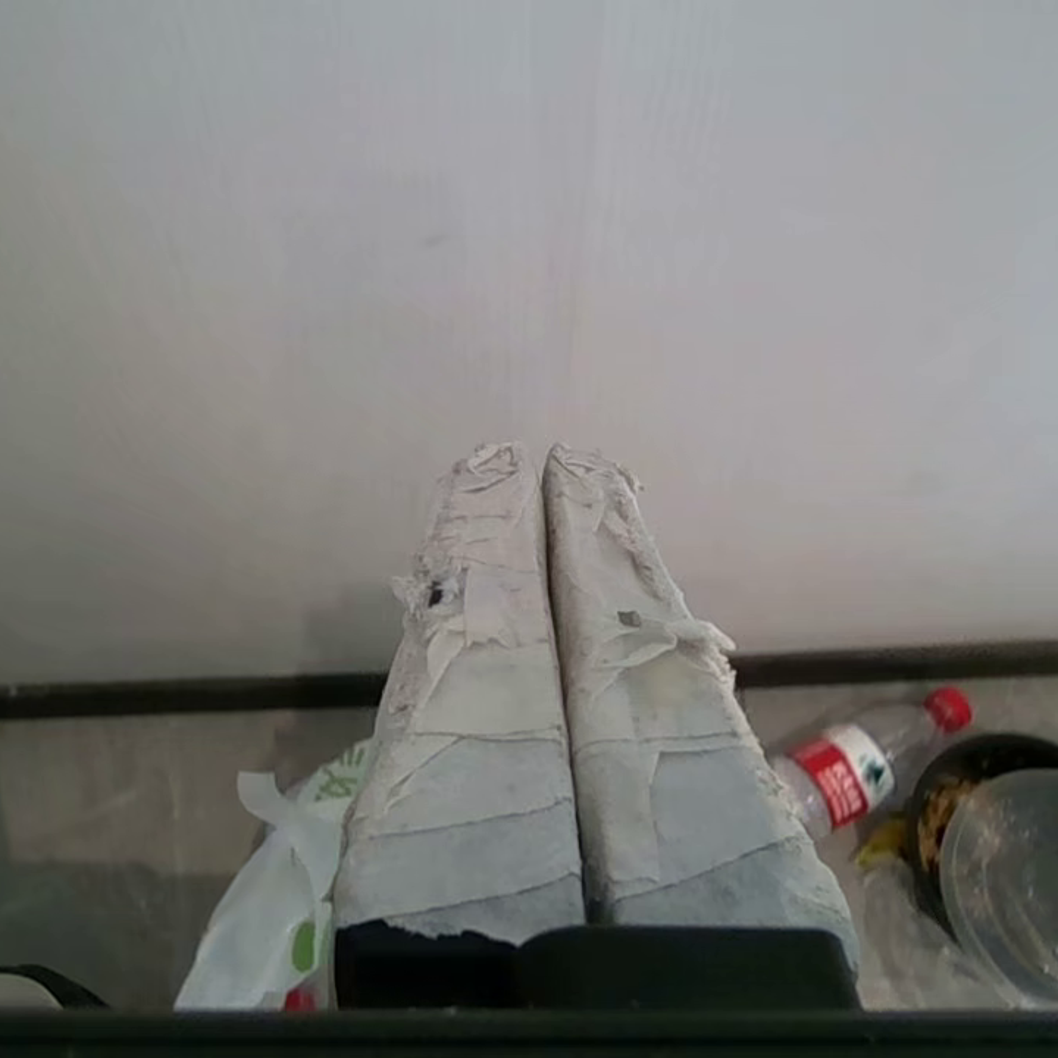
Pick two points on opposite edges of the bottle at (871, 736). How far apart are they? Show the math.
True span ≈ 5.4 cm
Endpoints: (859, 713), (894, 780)
Span in pixels = √((894 − 859)² + (780 − 713)²) = 76 px
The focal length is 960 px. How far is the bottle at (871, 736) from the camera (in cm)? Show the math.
Depth = focal length × true span / span in pixels = 960 × 5.4 / 76 = 68.2 cm
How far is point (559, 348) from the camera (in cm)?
44.8
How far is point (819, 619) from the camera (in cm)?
70.7
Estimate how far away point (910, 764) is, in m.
0.704
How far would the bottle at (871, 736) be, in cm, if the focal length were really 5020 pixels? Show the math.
Depth = focal length × true span / span in pixels = 5020 × 5.4 / 76 = 356.7 cm
